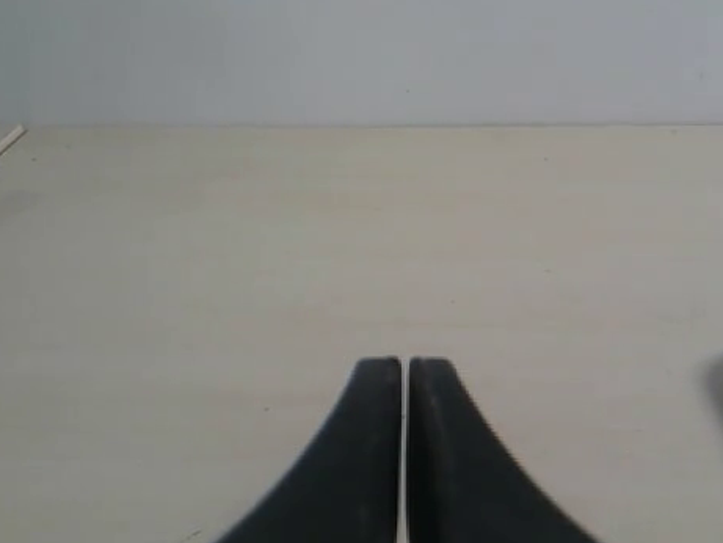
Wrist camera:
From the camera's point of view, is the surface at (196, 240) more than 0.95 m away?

No

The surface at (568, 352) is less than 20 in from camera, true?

Yes

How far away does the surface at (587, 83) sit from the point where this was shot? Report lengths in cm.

Maybe 60.5 cm.

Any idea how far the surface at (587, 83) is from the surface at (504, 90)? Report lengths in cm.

I get 6.7 cm.

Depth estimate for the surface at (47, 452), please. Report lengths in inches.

Close to 14.8 in.

